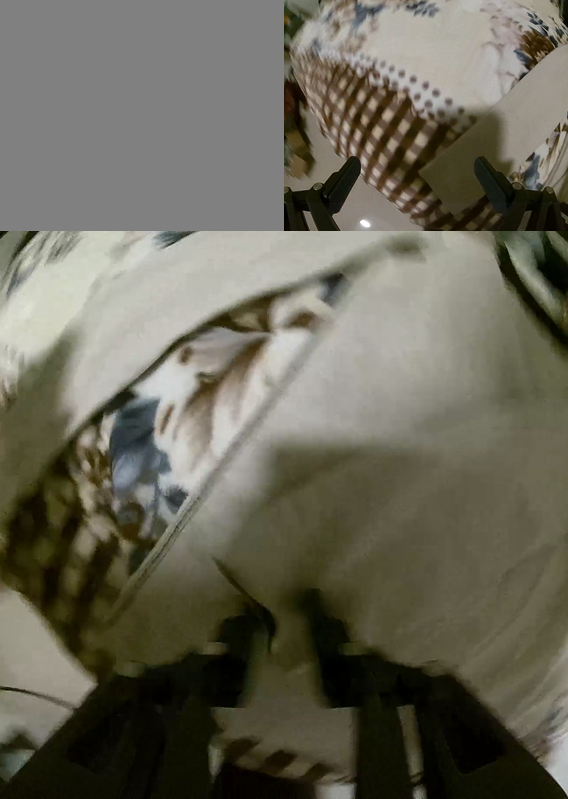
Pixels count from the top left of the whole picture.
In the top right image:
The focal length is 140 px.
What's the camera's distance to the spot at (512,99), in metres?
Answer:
Approximately 0.172m
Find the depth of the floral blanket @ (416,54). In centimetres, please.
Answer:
Approximately 19.6cm
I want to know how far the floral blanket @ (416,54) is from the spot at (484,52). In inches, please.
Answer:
Approximately 4.3in
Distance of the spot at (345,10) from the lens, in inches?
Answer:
Approximately 9.7in
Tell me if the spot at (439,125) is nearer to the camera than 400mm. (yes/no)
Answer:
Yes
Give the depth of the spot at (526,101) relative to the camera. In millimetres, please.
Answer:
Approximately 168mm
